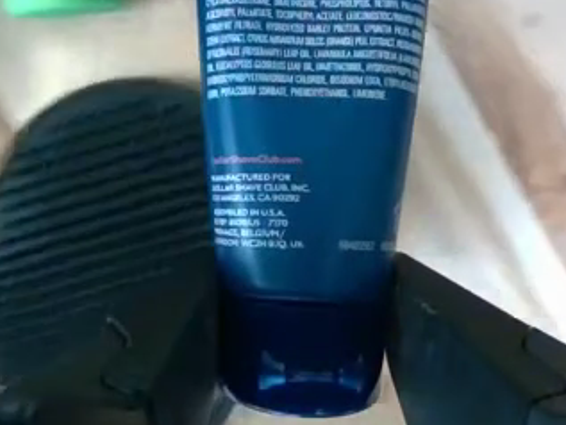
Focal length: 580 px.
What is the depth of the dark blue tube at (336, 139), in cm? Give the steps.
Physical span ≈ 3.1 cm
Endpoints: (206, 139), (409, 139)
Apparent span = 409 − 206 = 203 px
Depth = focal length × physical span / apparent span = 580 × 3.1 / 203 = 8.9 cm
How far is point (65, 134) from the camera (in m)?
0.130
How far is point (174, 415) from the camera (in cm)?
6.6
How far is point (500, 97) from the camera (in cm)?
12.9
